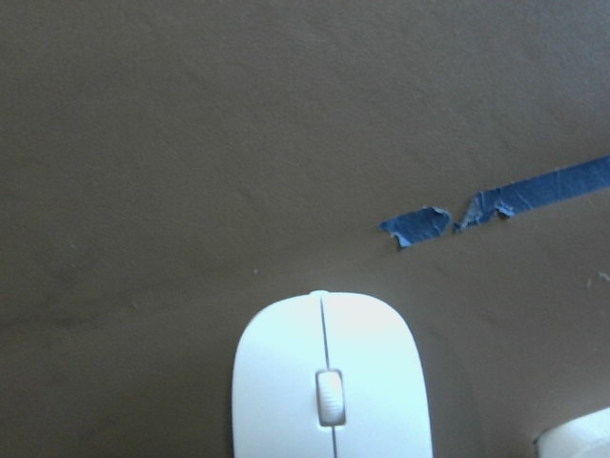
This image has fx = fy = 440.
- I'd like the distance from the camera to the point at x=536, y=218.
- Roughly 5.6 in.
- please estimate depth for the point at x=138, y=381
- Roughly 5.6 in.
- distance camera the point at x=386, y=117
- Roughly 5.3 in.
